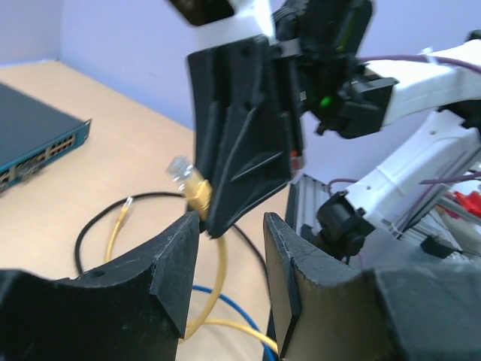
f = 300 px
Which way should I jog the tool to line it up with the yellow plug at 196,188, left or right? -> Left
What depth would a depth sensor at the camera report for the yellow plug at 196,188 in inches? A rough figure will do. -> 6 inches
